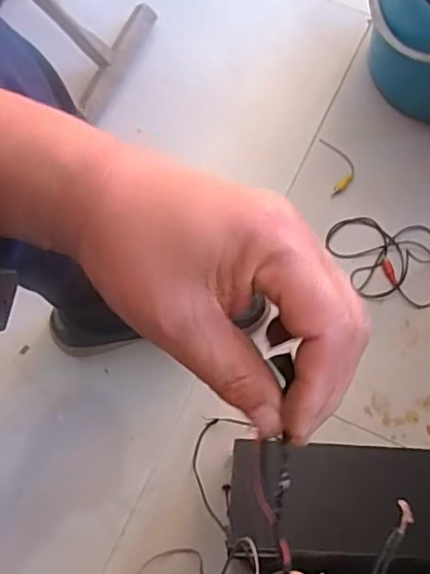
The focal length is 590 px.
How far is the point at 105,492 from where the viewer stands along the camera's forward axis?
2.318ft

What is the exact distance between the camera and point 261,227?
0.211 m

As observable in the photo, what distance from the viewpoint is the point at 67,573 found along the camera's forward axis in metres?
0.683

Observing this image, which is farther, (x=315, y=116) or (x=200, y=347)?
(x=315, y=116)

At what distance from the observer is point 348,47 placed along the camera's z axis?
0.883 meters

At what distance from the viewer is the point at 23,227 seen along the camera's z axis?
25.0 cm

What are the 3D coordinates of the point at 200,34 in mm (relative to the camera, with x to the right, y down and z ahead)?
(-20, -389, 938)

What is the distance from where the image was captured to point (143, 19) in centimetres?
88.4

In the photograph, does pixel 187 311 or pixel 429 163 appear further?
pixel 429 163

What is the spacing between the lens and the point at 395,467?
58.8 cm

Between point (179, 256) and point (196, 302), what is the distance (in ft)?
0.059

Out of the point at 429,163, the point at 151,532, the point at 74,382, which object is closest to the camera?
the point at 151,532

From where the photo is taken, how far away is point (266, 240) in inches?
8.29

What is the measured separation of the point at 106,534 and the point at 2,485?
0.464ft

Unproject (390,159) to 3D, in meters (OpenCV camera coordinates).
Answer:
(0.253, -0.181, 0.843)

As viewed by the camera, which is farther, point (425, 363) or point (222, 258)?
point (425, 363)

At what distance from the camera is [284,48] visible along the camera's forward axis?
90.8 centimetres

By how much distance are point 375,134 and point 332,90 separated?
0.289ft

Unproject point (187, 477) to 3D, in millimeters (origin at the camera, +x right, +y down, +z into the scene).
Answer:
(-32, 230, 705)

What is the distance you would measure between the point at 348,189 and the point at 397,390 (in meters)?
0.292

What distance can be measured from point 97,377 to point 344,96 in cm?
52.4

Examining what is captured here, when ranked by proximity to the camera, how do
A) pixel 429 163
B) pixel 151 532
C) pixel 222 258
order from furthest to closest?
pixel 429 163 → pixel 151 532 → pixel 222 258

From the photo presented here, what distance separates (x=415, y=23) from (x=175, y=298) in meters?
0.627
